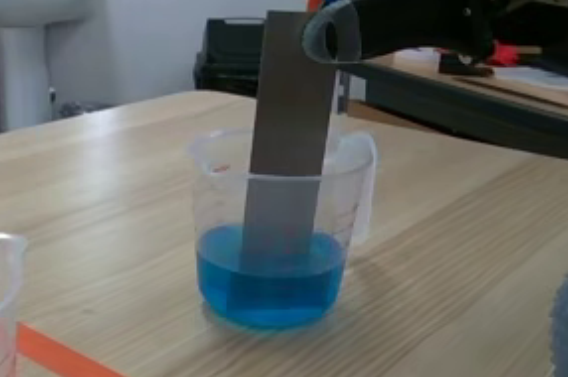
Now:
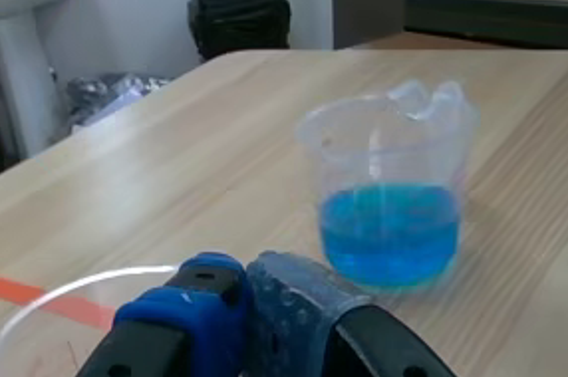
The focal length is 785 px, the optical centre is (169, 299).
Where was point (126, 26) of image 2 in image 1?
[132, 62]
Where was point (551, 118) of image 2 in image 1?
[480, 206]
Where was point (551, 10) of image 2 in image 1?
[516, 113]
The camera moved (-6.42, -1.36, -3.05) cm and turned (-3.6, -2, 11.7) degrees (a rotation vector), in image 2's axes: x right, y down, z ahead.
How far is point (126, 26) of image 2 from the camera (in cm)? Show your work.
In image 1: (132, 62)
Lens distortion: small
Without the rotation = (132, 62) rotated by (3.6, 2, -11.7) degrees = (106, 18)
Disparity in x = 106 - 126 = -20 px
Pixels from centre = 106 - 169 = -63 px
Depth = (focal length × move right - pixels from centre × move ahead) / disparity = (785 × (-6.42) - (-63) × (-3.05)) / (-20) = (-5039.7 - 192.15) / (-20) = -5231.85 / (-20) = 261.6 cm
